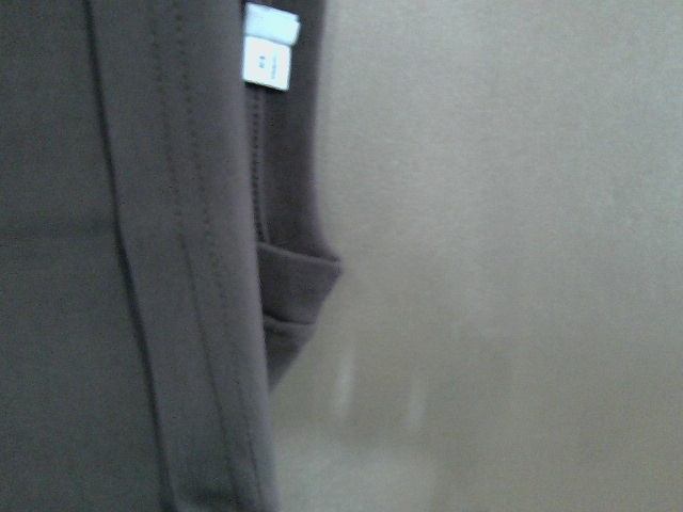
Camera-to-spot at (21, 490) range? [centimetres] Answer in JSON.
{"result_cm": 14.4}
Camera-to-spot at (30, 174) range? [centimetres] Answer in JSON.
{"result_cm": 14.3}
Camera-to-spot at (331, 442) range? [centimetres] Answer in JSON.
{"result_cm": 16.0}
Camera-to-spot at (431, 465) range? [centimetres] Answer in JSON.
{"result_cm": 17.0}
